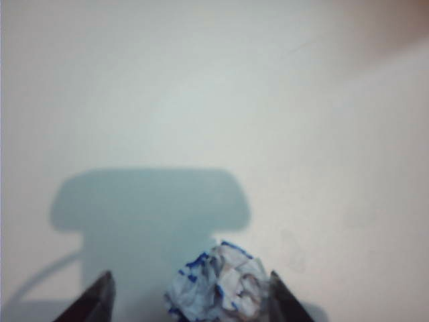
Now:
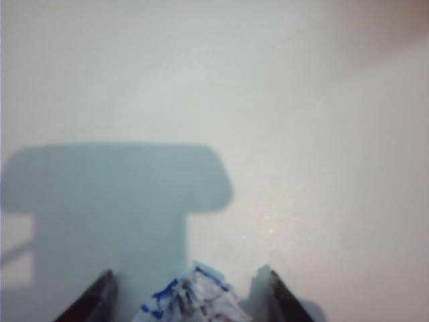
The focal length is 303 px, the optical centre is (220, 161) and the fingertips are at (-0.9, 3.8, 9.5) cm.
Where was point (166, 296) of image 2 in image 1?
[197, 265]
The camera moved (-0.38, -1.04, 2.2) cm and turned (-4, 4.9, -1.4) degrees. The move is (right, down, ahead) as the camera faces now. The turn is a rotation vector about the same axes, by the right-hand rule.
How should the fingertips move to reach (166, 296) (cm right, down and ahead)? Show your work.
Match in image 1: (197, 265)
Lens distortion: small
With the camera's turn undone = (197, 265) rotated by (4, -4.9, 1.4) degrees = (169, 242)
Shift in y = 242 - 296 = -54 px
Pixels from centre = 242 - 161 = 81 px
Depth = (focal length * move down - pixels from centre * move ahead) / shift = (303 * (-1.04) - 81 * 2.2) / (-54) = (-315.12 - 178.2) / (-54) = -493.32 / (-54) = 9.1 cm
Right of the camera = (x - centre x) * depth / focal length = (166 - 220) * 9.1 / 303 = -1.6 cm
Down from the camera = (y - centre y) * depth / focal length = (296 - 161) * 9.1 / 303 = 4.1 cm
Offset = (right, down, depth) - fingertips = (-1.6, 4.1, 9.1) - (-0.9, 3.8, 9.5) = (-0.7, 0.3, -0.4) cm
Would the fingertips close on that exact spot? yes
